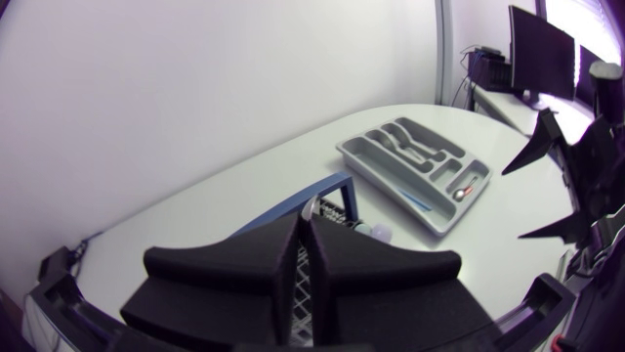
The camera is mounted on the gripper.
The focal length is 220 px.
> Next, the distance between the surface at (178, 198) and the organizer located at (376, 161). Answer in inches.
Best guess: 23.4in.
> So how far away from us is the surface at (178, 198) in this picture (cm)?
The camera is 59.8cm from the surface at (178, 198).
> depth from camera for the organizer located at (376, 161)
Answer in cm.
Around 57.8cm.
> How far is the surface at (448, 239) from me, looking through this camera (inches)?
That's 13.8in.
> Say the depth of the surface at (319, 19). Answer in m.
It's about 0.628m away.
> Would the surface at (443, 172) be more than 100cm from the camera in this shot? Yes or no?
no
